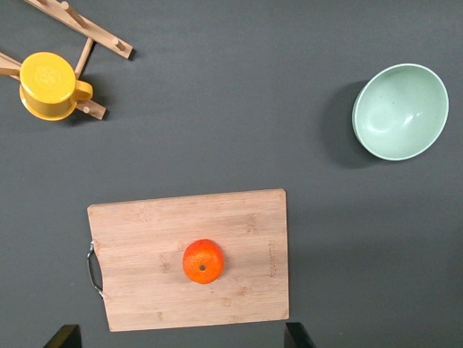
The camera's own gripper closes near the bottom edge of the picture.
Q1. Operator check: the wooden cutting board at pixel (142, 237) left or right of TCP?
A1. left

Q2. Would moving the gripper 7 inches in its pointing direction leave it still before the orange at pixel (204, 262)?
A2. yes

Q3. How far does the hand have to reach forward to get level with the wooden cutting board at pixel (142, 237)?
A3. 43.1 centimeters

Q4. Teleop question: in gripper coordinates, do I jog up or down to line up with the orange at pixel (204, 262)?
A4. down

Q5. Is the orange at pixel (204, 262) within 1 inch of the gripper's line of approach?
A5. no

